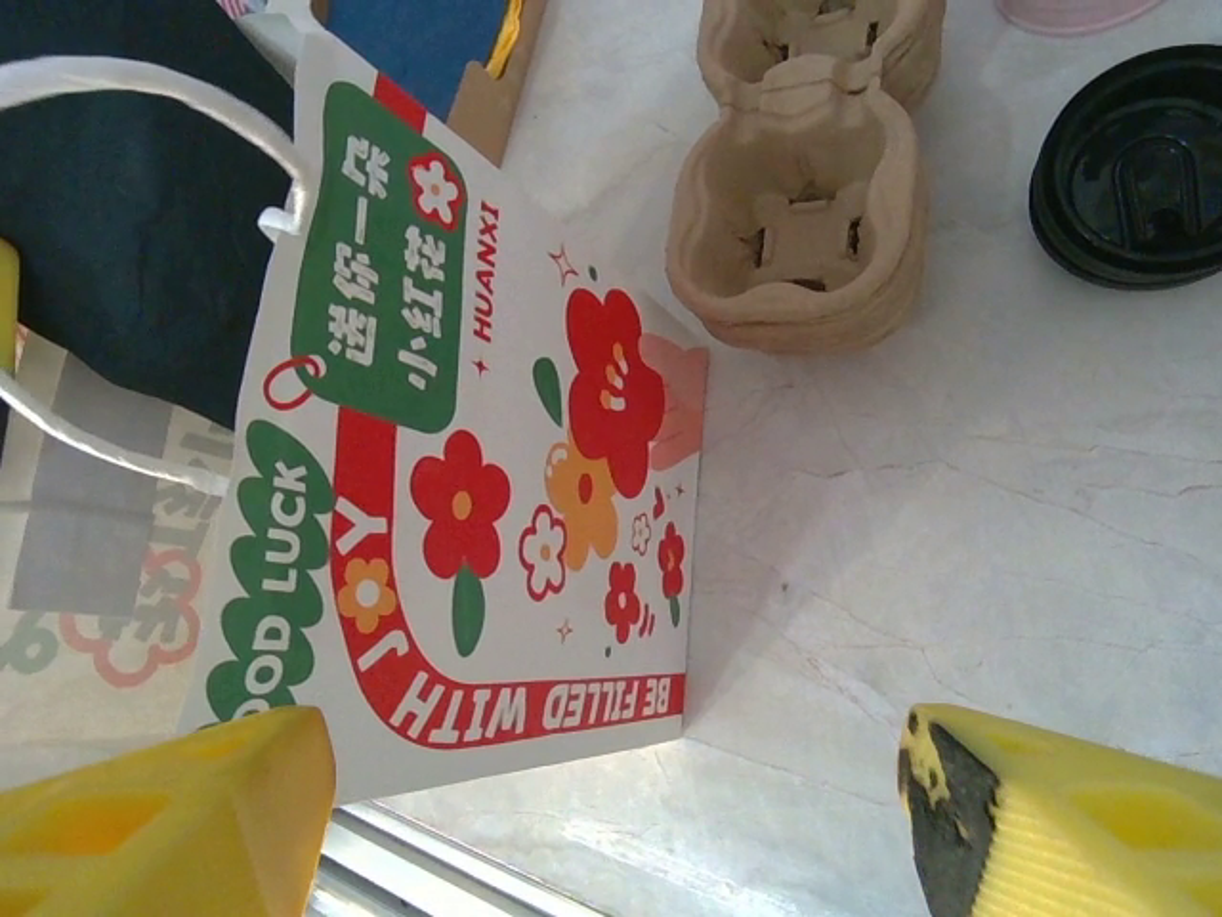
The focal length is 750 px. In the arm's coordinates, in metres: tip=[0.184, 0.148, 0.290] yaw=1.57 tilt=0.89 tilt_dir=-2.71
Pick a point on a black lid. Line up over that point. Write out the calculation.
Black lid: at (1127, 182)
Spot straight below the gripper: (910, 718)
Error right in the image ≈ 0.119 m
Error up in the image ≈ 0.210 m
Image right, in the arm's axes = (cos(yaw), sin(yaw)) = (cos(1.57), sin(1.57)) = (0.001, 1.000)
Image up, in the arm's axes = (-sin(yaw), cos(yaw)) = (-1.000, 0.001)
Move = error right × image right + error up × image up = 0.119 × (0.001, 1.000) + 0.210 × (-1.000, 0.001) = (-0.210, 0.119) m
New position = tip + move = (0.184, 0.148) + (-0.210, 0.119) = (-0.026, 0.267) m
Length of the move = √((-0.210)² + 0.119²) = 0.241 m
Lined up to begin with (within 0.02 m)? 0.241 ≥ 0.02, so no
